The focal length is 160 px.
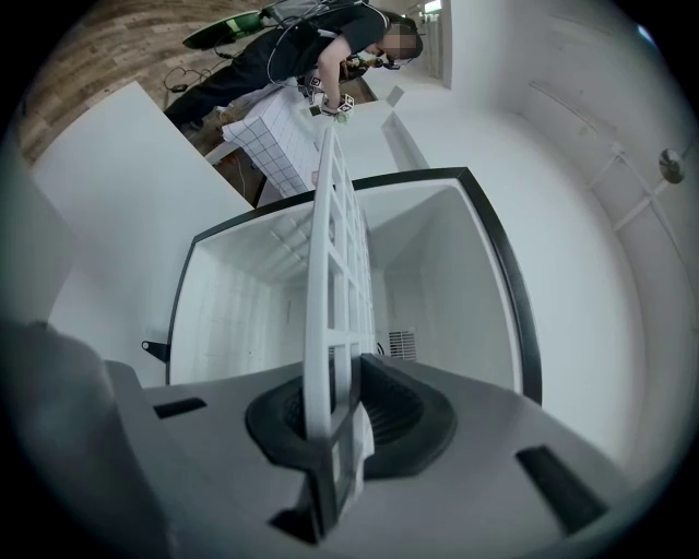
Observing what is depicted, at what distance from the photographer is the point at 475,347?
13.7cm

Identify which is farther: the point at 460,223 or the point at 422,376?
the point at 460,223

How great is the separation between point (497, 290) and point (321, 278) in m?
0.13

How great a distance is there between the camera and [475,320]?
138 mm

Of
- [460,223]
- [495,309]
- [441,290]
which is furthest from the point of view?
[441,290]

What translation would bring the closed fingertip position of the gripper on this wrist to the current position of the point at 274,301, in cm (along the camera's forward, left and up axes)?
(20.5, 14.7, -0.2)

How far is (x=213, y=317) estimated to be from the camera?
22.8 centimetres

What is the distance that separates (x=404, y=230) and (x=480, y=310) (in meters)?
0.12

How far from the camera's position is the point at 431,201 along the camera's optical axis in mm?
159

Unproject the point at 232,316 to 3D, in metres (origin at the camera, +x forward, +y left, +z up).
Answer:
(0.252, 0.212, -0.074)

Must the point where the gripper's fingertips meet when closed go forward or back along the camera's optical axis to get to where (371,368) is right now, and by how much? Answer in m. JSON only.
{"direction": "back", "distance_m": 0.026}

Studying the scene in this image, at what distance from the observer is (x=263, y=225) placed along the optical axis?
0.18 m

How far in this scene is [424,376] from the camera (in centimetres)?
6.1

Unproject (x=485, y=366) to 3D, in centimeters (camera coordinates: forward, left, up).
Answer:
(12.2, -13.0, -8.9)

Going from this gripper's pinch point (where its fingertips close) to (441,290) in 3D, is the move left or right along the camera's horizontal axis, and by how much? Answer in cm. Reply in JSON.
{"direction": "right", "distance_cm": 12.5}

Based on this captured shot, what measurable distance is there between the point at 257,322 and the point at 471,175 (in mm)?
394

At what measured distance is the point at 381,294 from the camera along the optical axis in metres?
0.28

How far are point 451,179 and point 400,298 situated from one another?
191 millimetres

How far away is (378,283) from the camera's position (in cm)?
28.2

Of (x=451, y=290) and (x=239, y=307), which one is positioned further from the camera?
(x=239, y=307)

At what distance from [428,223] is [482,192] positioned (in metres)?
0.07

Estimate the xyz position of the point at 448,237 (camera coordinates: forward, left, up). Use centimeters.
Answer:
(16.8, -10.9, 4.2)

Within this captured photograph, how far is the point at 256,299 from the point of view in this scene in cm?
29.3

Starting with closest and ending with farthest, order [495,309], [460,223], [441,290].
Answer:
[495,309]
[460,223]
[441,290]

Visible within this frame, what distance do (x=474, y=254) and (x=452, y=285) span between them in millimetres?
45

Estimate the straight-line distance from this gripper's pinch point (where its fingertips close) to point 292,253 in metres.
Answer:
0.17
